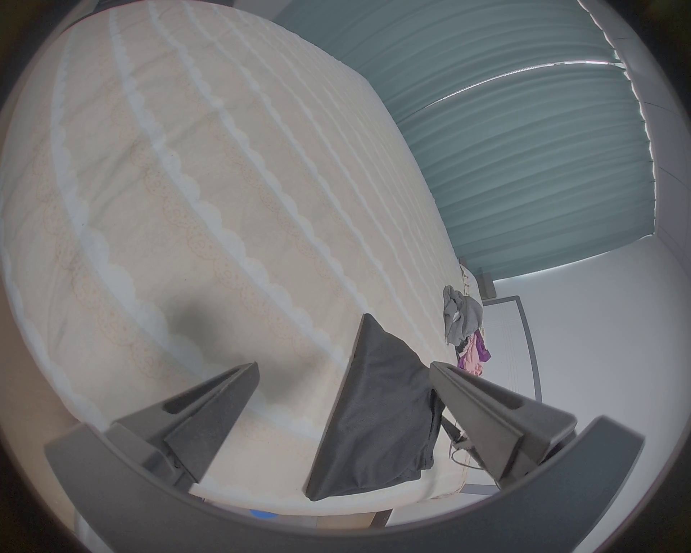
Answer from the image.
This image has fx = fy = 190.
Relative to the camera, the spot at pixel [495, 250] sits at a depth of 1.456m.
Between the spot at pixel [394, 423] and the spot at pixel [299, 421], the one that lies farther from the camera is the spot at pixel [394, 423].
In the depth comparison of the spot at pixel [350, 430] and the spot at pixel [254, 400], the closer one is the spot at pixel [254, 400].
